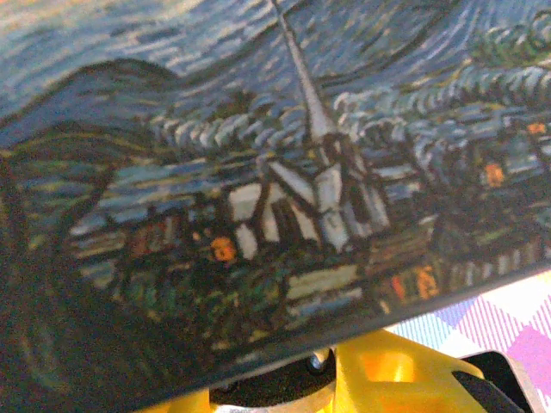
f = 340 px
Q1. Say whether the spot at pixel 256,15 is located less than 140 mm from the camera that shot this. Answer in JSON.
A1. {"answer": true}

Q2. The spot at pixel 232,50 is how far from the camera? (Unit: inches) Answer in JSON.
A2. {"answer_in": 3}

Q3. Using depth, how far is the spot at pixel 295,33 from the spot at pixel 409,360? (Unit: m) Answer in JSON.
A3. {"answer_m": 0.07}

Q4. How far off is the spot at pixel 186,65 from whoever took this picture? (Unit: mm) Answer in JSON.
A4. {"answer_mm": 74}

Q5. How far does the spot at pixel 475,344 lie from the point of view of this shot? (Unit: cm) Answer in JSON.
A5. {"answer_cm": 65}

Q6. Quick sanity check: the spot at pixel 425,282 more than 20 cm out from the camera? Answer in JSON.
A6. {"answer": false}

